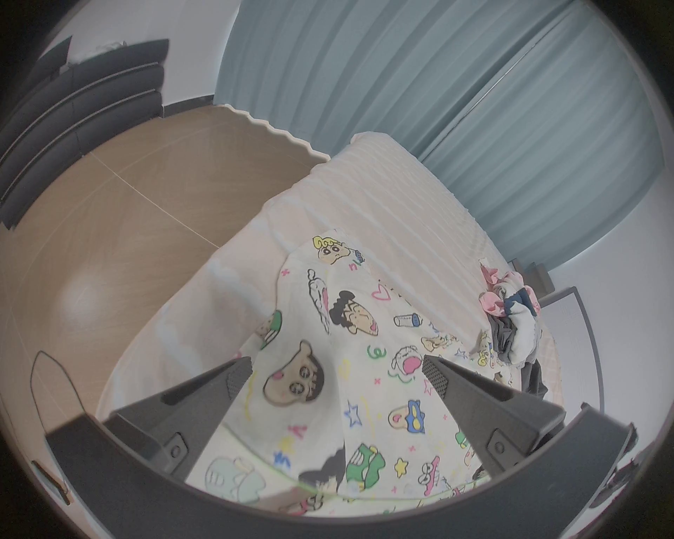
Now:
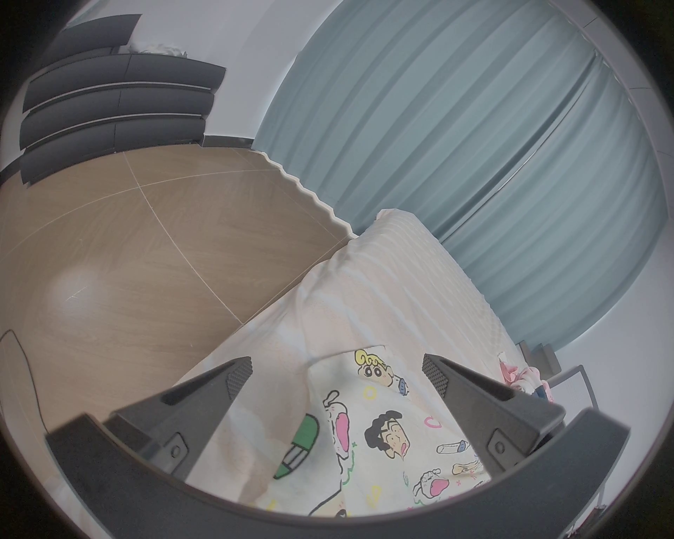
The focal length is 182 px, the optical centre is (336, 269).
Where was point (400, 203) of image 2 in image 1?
[375, 125]
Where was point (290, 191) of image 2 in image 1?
[261, 135]
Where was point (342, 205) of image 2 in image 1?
[317, 137]
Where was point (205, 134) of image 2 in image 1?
[164, 105]
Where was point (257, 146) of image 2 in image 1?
[218, 100]
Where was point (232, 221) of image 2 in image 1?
[211, 176]
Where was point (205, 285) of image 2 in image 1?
[200, 237]
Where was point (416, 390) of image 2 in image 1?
[373, 262]
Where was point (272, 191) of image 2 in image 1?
[244, 139]
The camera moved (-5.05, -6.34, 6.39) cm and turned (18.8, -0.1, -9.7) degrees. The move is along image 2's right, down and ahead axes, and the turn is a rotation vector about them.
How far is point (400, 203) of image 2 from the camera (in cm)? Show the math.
Same point in image 1: (375, 125)
Lens distortion: too large to triangulate
Estimated depth ≈ 112.9 cm
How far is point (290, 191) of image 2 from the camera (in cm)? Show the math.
Same point in image 1: (261, 135)
Lens distortion: too large to triangulate
Estimated depth ≈ 123.1 cm
